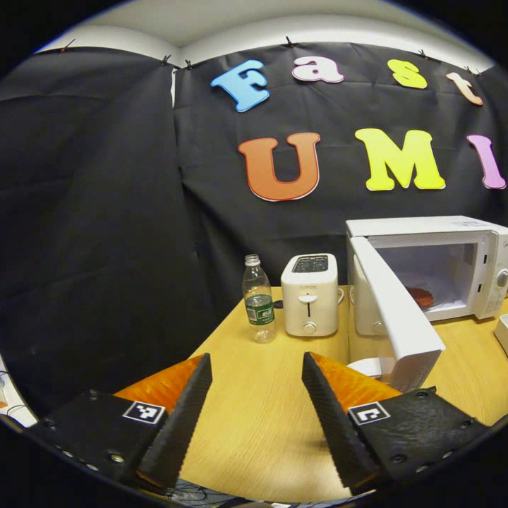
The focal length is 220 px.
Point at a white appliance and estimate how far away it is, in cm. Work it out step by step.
Location: (311, 270)
Edge pixels: (283, 296), (338, 294)
Apparent span = sqrt((338 - 283)^2 + (296 - 294)^2) = 55 px
Real span: about 11.2 cm
Depth = focal length * real span / apparent span = 220 * 11.2 / 55 = 44.8 cm
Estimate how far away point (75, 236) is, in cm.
46.6
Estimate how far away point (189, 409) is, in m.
0.08
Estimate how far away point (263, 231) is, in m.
0.83
